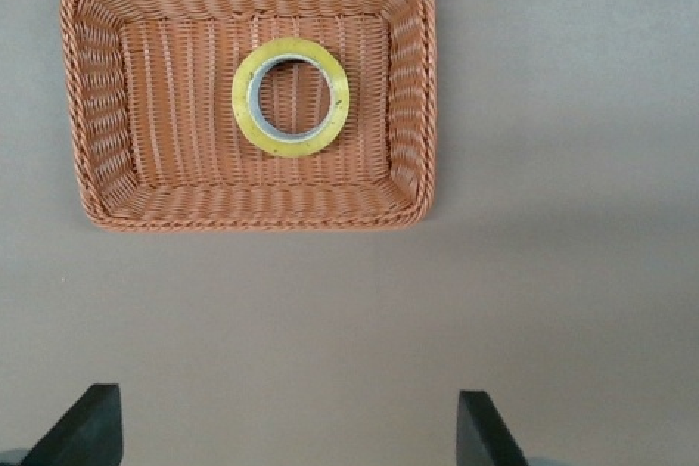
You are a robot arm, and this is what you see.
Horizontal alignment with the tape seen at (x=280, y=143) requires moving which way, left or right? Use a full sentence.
In the photo, the tape seen at (x=280, y=143) is found to the left of the gripper.
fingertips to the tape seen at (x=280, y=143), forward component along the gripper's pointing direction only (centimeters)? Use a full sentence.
Depth-wise, along the approach, the tape seen at (x=280, y=143) lies in front of the fingers by 39.4 centimeters.
